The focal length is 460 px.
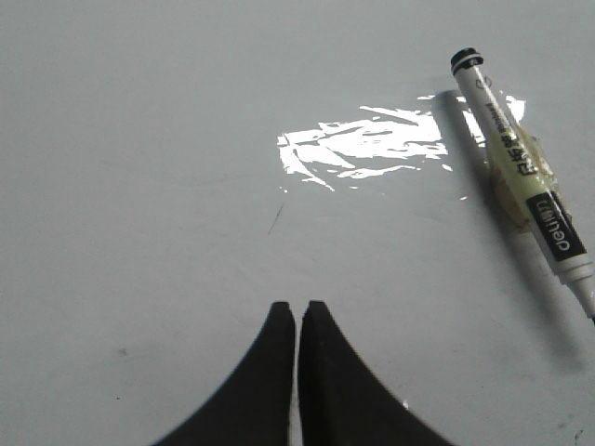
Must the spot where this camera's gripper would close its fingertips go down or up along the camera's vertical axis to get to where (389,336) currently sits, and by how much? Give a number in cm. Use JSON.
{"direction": "down", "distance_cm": 2.3}

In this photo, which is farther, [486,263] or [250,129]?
[250,129]

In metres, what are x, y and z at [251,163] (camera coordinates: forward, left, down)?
(0.224, 0.023, -0.020)

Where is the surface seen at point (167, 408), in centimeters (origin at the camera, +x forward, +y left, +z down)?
(18.4, 5.2, 8.1)

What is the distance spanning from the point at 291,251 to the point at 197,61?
0.115 metres

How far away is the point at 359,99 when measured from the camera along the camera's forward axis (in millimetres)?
239

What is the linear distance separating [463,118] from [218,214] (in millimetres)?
133

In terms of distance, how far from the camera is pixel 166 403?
185 mm

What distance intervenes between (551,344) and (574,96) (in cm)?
12.9

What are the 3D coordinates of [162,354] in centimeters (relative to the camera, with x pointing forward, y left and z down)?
(19.1, 5.6, 6.2)

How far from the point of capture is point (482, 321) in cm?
19.8

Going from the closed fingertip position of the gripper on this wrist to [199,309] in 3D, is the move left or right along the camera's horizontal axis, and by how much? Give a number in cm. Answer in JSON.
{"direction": "left", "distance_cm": 4.2}

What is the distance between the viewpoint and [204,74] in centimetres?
24.1

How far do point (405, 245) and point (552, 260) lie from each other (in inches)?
2.32

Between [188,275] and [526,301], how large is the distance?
14.8cm

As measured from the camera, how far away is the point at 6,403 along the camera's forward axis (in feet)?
0.598

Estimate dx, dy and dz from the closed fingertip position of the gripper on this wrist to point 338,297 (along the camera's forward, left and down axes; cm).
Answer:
(8.5, -1.8, 0.8)

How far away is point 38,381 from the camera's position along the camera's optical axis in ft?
0.609

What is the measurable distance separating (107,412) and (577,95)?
267mm

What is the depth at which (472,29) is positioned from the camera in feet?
0.844

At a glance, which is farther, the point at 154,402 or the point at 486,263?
the point at 486,263

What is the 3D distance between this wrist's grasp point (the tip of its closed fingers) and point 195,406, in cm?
9.2

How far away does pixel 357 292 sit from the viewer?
0.663ft

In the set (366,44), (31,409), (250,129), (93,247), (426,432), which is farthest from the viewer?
(366,44)

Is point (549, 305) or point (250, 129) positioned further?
point (250, 129)

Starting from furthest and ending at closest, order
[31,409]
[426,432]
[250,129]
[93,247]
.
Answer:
1. [250,129]
2. [93,247]
3. [31,409]
4. [426,432]

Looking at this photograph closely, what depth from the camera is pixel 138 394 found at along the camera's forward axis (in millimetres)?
186
